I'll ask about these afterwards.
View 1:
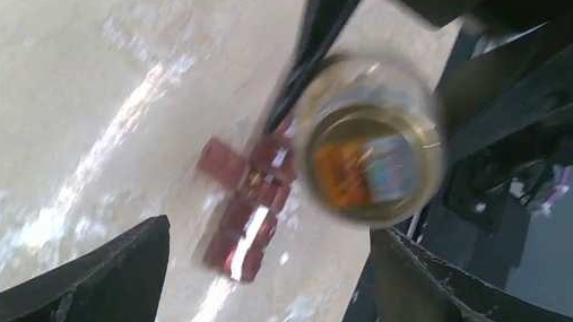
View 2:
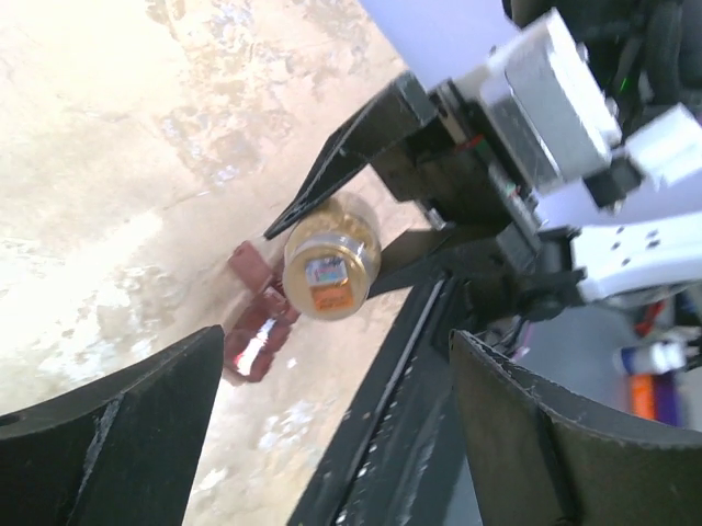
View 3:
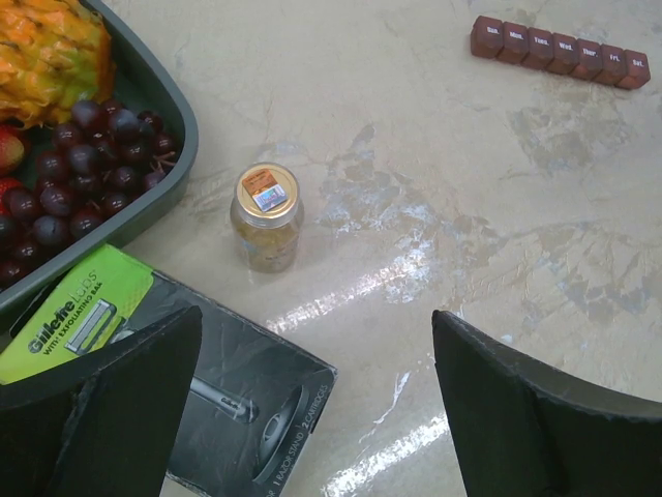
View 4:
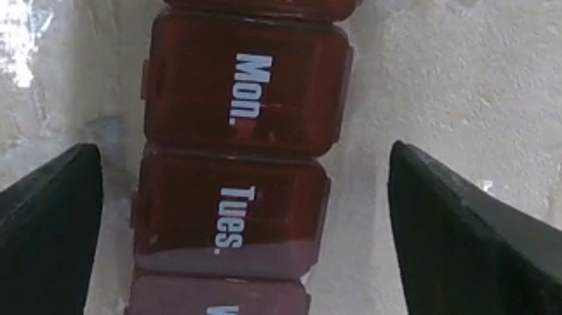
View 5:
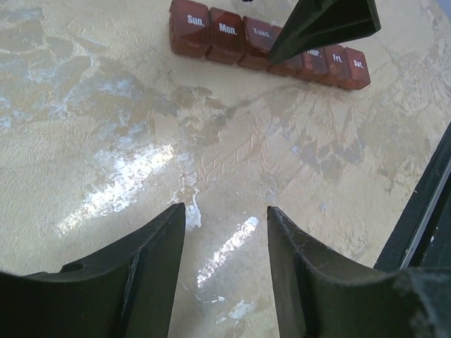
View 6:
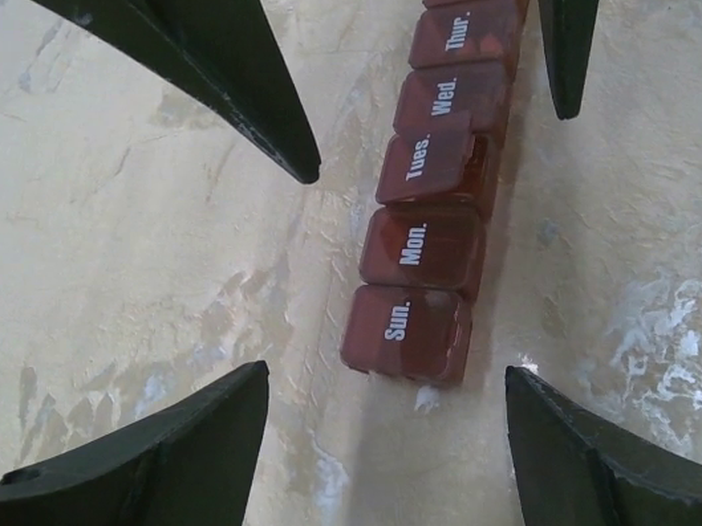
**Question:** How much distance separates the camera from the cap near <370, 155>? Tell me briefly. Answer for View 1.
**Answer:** Close to 12.1cm.

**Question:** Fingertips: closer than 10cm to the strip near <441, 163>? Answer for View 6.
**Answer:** Yes

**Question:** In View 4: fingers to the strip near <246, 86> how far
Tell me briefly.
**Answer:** approx 2.2cm

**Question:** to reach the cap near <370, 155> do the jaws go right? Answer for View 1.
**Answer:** Yes

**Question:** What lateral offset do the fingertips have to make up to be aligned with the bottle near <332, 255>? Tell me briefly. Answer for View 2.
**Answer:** Estimate: 0.3cm left.

